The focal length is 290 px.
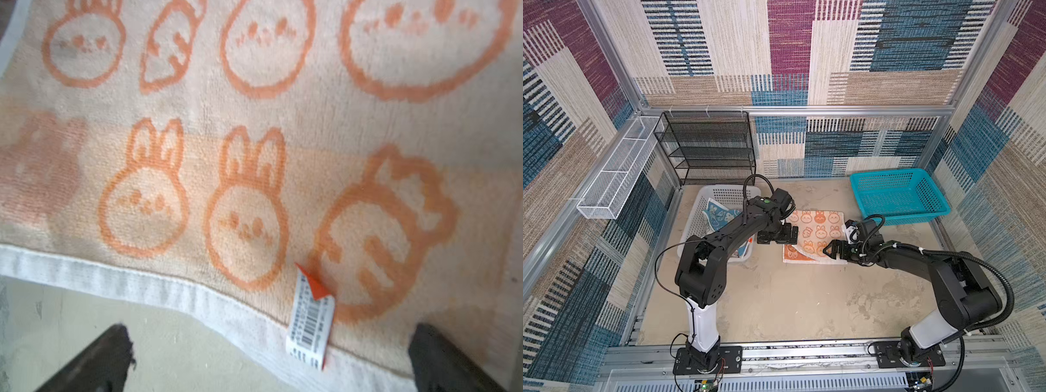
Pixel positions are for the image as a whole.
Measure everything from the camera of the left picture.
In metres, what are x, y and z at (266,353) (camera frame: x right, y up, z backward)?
(0.002, -0.066, -0.136)

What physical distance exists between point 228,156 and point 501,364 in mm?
117

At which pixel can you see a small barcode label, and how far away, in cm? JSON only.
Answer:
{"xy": [309, 328], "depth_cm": 12.0}

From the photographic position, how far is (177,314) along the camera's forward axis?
0.17 meters

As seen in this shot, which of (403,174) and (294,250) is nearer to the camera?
(403,174)

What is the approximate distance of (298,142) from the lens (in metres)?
0.12

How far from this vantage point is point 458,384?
0.07m

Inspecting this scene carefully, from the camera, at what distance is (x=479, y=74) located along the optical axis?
0.08 m

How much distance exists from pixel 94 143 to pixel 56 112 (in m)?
0.04

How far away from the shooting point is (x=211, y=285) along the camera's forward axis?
0.476ft

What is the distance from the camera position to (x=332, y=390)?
0.389ft

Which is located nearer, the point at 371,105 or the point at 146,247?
the point at 371,105

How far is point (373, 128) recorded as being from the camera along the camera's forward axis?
0.10 metres

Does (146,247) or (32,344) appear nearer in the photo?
(146,247)

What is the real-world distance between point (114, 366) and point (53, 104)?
0.17 metres

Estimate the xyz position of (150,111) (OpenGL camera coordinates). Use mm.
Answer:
(-59, 43, -155)

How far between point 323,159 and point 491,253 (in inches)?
2.33

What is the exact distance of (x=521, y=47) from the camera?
0.08 m
